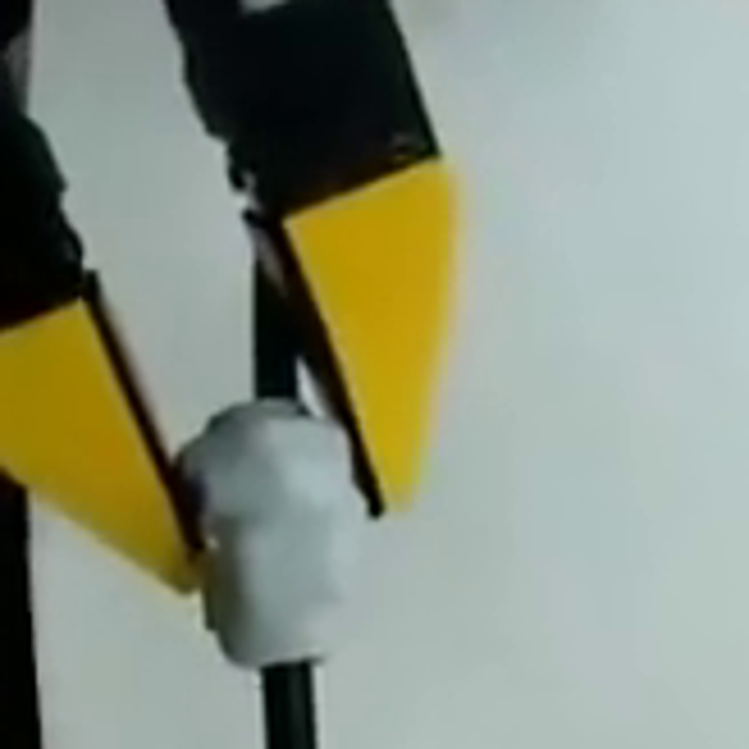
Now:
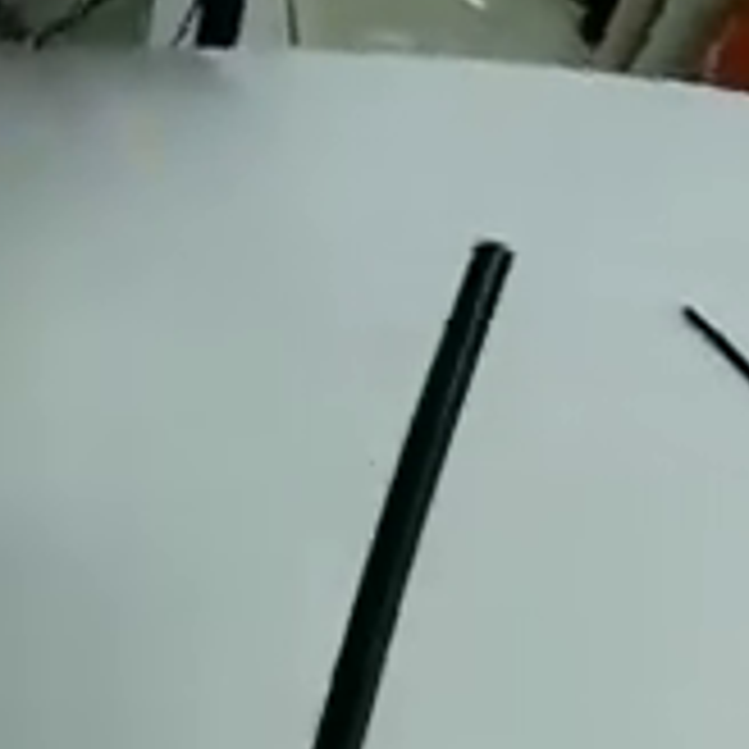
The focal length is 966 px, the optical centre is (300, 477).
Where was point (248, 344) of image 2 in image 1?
[605, 235]
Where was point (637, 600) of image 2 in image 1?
out of view
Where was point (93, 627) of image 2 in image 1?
[459, 494]
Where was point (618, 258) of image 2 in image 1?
out of view
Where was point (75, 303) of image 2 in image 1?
hidden
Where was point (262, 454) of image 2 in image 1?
[621, 348]
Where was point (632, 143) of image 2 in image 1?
out of view
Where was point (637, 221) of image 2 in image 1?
out of view
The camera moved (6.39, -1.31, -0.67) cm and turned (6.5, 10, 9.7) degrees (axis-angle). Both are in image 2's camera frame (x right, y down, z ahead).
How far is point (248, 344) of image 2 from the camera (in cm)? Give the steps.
Same point in image 1: (605, 235)
Lens distortion: too large to triangulate
Depth by eye ≈ 39.9 cm
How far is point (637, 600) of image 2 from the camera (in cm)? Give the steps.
Same point in image 1: out of view, so can't triangulate
Depth by eye ≈ 34.5 cm
